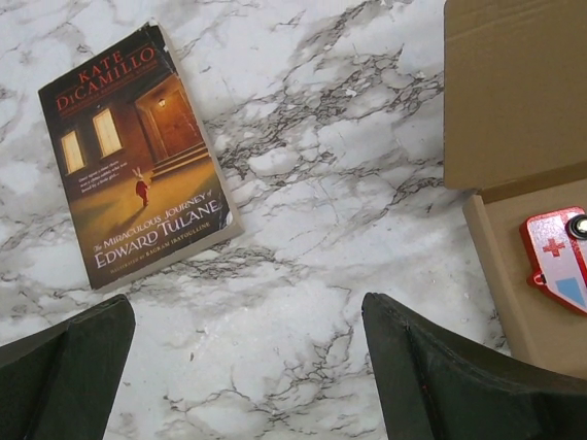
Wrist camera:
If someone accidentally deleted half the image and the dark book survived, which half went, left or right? Right.
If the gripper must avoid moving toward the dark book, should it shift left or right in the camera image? Right.
